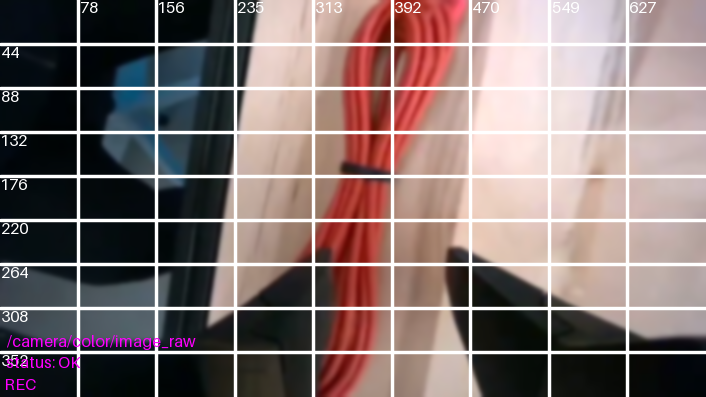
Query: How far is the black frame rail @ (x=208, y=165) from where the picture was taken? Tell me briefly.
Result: The black frame rail @ (x=208, y=165) sits 15.1 cm from the camera.
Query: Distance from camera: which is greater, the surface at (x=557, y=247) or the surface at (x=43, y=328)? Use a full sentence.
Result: Ranking the surface at (x=557, y=247) and the surface at (x=43, y=328) by depth, the farther comes out as the surface at (x=43, y=328).
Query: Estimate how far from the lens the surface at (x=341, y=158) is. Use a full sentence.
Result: The surface at (x=341, y=158) has a depth from the camera of 13.6 cm.
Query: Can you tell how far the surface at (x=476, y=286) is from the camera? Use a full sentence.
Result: Measured from the camera, the surface at (x=476, y=286) is 8.3 cm away.
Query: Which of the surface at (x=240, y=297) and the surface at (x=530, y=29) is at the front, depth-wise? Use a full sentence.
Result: Of the surface at (x=240, y=297) and the surface at (x=530, y=29), the shallower in depth is the surface at (x=530, y=29).
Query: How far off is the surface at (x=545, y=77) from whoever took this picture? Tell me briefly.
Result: The surface at (x=545, y=77) is at a depth of 12.0 cm.
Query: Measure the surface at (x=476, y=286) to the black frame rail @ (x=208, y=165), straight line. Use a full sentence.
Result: The actual distance between the surface at (x=476, y=286) and the black frame rail @ (x=208, y=165) is close to 11.6 cm.
